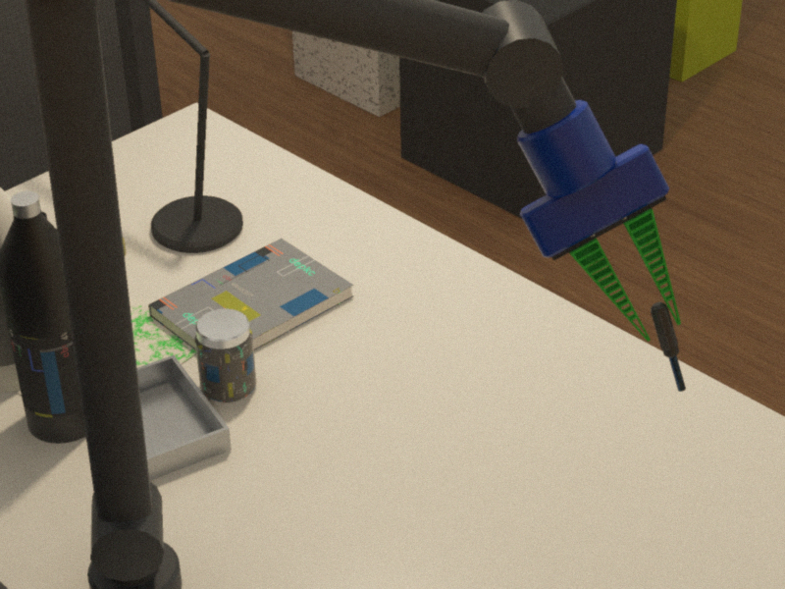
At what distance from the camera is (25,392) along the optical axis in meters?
1.821

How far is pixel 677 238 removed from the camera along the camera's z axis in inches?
127.85

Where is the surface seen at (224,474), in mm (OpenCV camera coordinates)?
(-191, 205, 1805)

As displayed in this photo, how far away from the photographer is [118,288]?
1414mm

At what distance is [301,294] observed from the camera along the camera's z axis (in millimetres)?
2045

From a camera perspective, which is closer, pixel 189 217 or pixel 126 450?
pixel 126 450

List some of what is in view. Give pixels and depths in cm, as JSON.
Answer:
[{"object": "tray", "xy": [178, 419], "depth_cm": 187.6}, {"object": "book", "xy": [257, 291], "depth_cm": 205.4}]

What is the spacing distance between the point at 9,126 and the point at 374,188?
3.492 ft

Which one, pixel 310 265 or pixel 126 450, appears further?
pixel 310 265

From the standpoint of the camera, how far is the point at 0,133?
251.2 cm

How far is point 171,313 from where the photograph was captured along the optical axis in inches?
79.44

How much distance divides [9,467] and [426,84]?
1728mm

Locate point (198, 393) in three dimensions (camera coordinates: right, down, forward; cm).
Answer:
(-22.8, 11.6, 186.8)

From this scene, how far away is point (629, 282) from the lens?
3126 mm

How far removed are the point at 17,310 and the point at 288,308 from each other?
39.7 centimetres

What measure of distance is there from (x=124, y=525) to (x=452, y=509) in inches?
15.03

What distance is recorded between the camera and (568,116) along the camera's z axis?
1467 millimetres

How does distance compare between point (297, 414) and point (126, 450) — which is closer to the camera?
point (126, 450)
